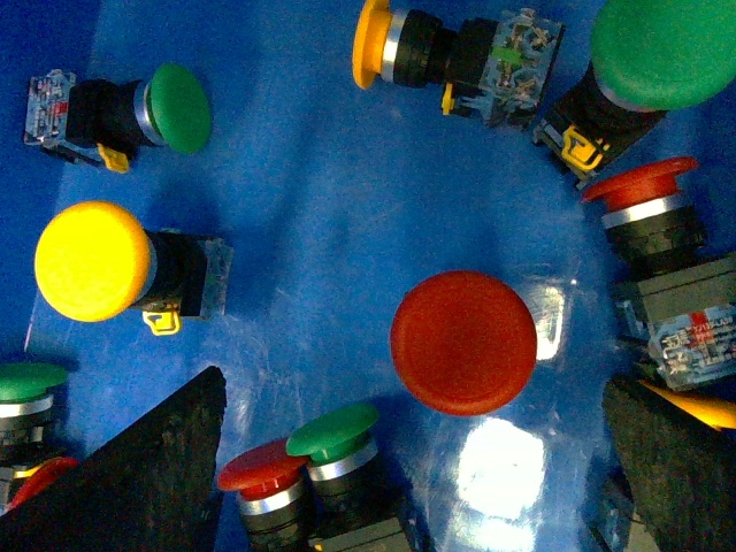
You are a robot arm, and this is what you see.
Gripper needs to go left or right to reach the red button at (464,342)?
right
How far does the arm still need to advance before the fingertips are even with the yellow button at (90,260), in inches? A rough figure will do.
approx. 2 inches
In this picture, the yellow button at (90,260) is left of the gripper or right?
left
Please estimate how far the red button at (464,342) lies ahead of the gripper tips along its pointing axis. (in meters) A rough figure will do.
approx. 0.02 meters
